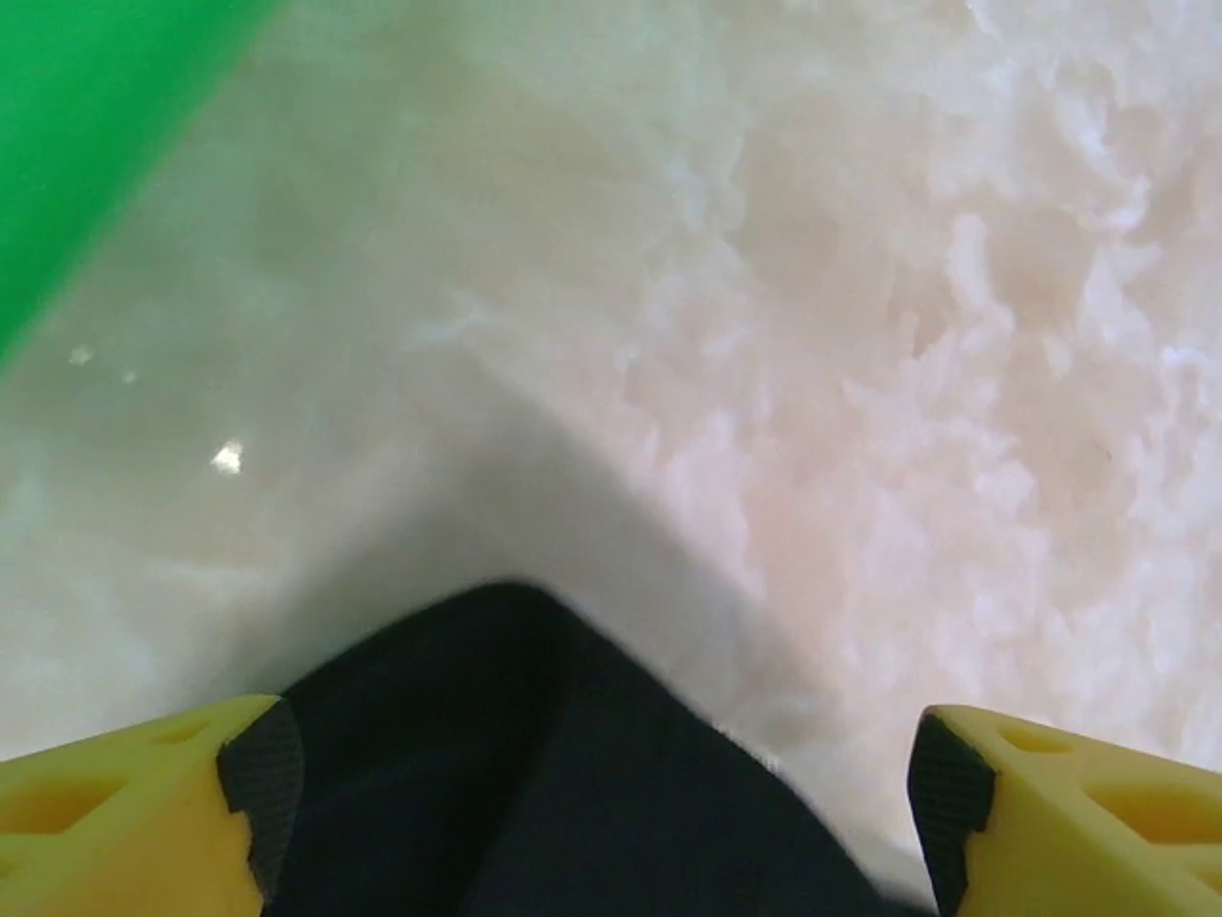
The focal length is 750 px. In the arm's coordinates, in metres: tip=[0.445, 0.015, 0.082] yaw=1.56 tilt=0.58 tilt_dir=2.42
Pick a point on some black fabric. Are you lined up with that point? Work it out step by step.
Black fabric: at (503, 768)
Where the gripper would land: (486, 629)
Error right in the picture ≈ 0.002 m
Error up in the picture ≈ -0.027 m
Picture right, in the arm's axes = (cos(yaw), sin(yaw)) = (cos(1.56), sin(1.56)) = (0.011, 1.000)
Picture up, in the arm's axes = (-sin(yaw), cos(yaw)) = (-1.000, 0.011)
Move = error right * picture right + error up * picture up = 0.002 * (0.011, 1.000) + (-0.027) * (-1.000, 0.011) = (0.027, 0.002) m
New position = tip + move = (0.445, 0.015) + (0.027, 0.002) = (0.472, 0.017) m
Length of the move = sqrt(0.027^2 + 0.002^2) = 0.027 m
Lined up (within 0.02 m)? 0.027 >= 0.02, so no
